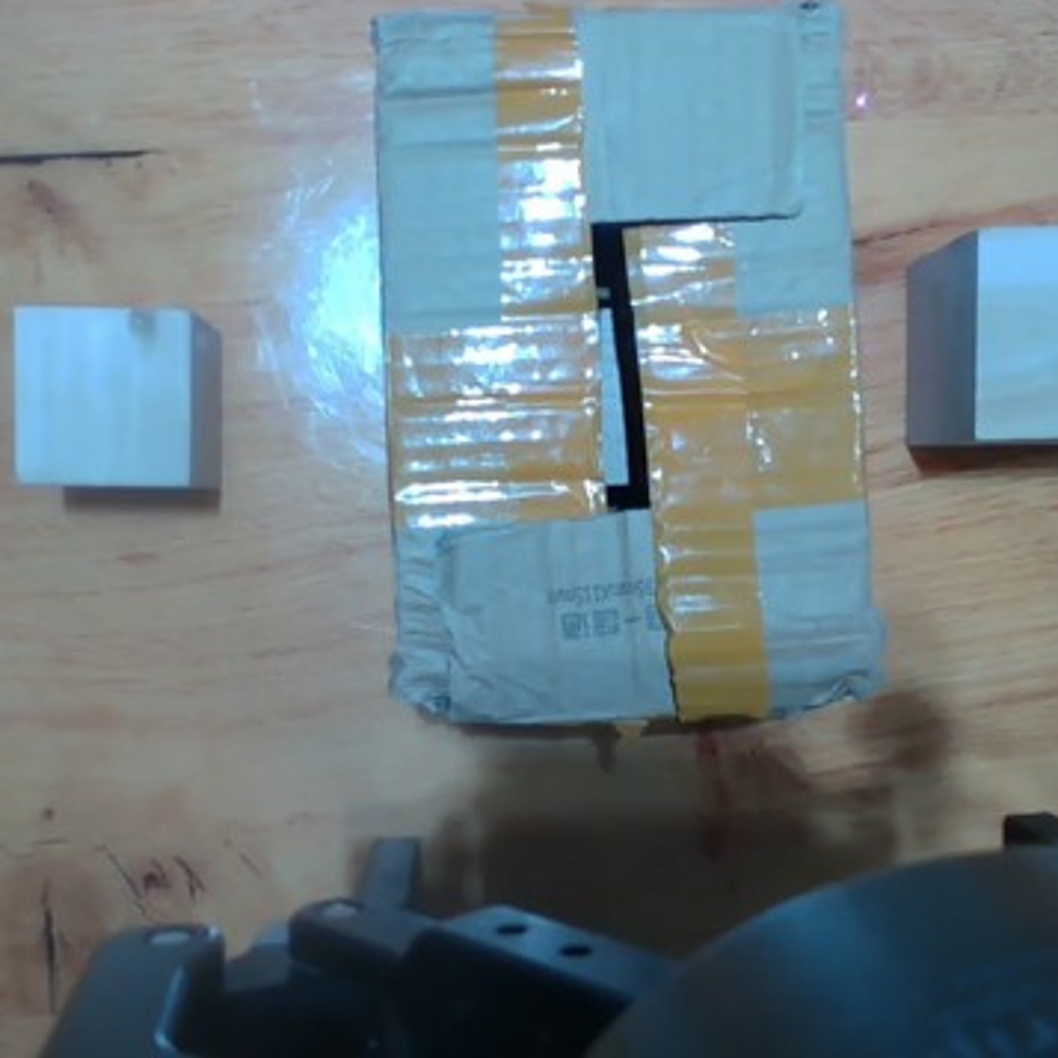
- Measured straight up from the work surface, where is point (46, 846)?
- ~0 millimeters
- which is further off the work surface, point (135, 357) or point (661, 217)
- point (661, 217)
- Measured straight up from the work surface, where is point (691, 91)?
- ~114 millimeters
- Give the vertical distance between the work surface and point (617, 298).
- ~113 millimeters
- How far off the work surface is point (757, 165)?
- ~114 millimeters
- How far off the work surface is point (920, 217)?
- ~0 millimeters
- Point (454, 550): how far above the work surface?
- ~116 millimeters
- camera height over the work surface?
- ~427 millimeters
